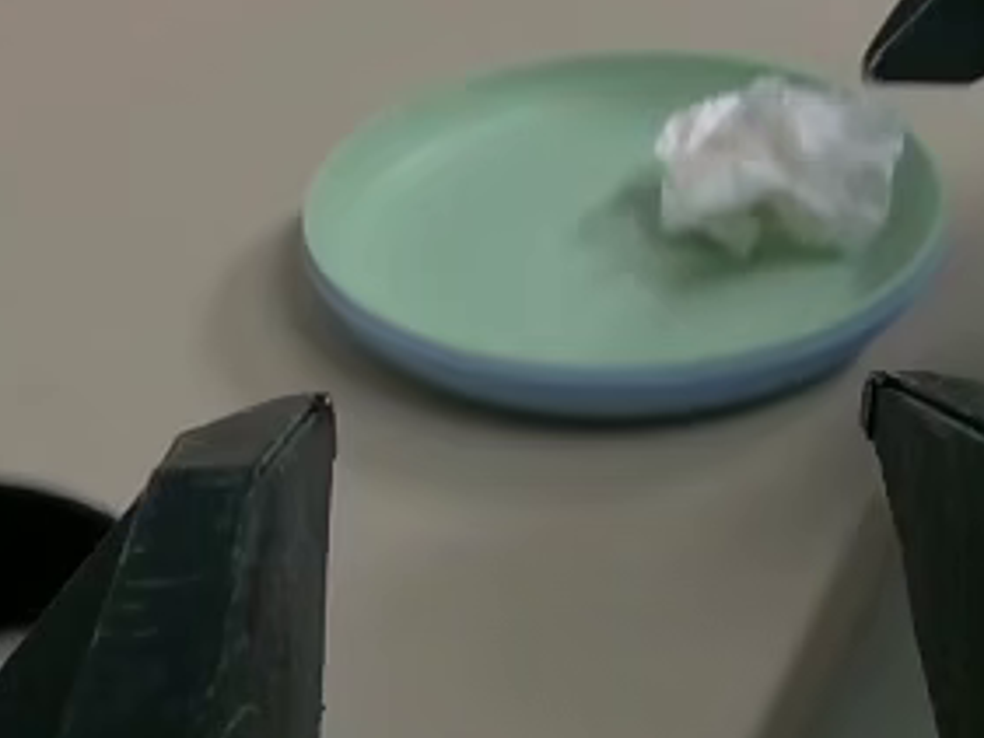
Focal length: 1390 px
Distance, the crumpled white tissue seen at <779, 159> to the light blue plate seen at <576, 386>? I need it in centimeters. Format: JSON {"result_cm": 9.1}
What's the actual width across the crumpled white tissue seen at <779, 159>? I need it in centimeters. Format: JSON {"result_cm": 4.6}
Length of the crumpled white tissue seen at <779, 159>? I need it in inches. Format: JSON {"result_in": 2.6}
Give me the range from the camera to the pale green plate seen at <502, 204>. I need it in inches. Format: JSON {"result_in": 18.5}
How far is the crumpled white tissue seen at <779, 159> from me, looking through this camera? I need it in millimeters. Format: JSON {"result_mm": 384}
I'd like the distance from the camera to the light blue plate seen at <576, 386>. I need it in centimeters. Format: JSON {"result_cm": 35.1}
